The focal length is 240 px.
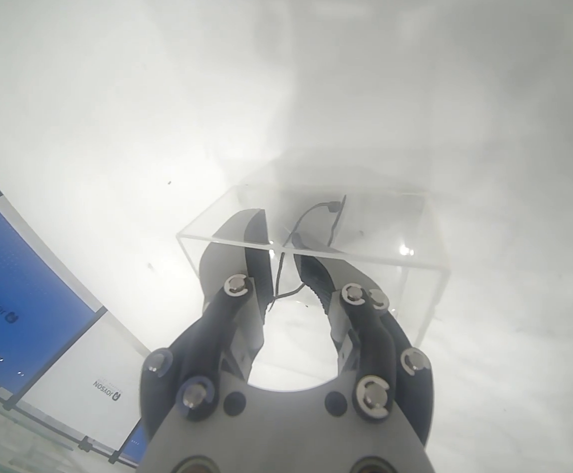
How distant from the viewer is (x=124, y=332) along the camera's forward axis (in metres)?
2.837

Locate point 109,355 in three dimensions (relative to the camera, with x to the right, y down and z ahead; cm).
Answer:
(-203.3, 136.0, 265.4)

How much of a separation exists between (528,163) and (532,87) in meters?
0.024

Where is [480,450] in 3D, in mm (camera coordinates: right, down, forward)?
(198, 219, 216)

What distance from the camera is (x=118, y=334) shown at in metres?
2.773

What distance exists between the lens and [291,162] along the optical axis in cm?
10.7

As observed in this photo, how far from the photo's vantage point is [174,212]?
158 mm

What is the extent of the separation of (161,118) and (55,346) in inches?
126.55

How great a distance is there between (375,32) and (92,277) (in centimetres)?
36.0

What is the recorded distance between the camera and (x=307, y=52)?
0.262 ft

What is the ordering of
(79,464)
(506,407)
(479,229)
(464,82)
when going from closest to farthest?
(464,82), (479,229), (506,407), (79,464)

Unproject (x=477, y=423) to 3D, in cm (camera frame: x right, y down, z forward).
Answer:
(16.4, 16.1, 18.6)

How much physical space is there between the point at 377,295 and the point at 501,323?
87 mm

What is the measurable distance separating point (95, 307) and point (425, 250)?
338.1 centimetres

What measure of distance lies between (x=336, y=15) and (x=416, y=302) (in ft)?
0.439

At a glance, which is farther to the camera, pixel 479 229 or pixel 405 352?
pixel 479 229

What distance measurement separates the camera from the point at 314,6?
0.071 metres

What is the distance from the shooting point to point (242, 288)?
0.087 metres

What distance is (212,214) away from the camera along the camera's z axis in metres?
0.144

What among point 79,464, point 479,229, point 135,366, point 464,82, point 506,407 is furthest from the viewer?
point 79,464

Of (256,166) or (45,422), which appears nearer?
(256,166)

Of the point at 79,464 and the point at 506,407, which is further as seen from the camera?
the point at 79,464

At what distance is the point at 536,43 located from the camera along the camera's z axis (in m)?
0.056
